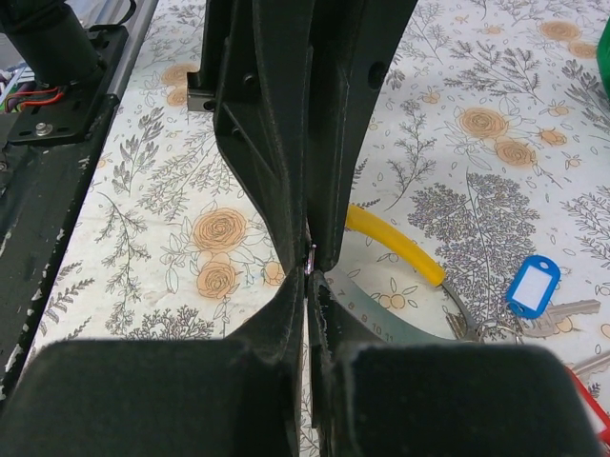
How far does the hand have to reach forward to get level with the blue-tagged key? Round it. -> About 0.04 meters.
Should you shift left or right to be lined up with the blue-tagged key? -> Right.
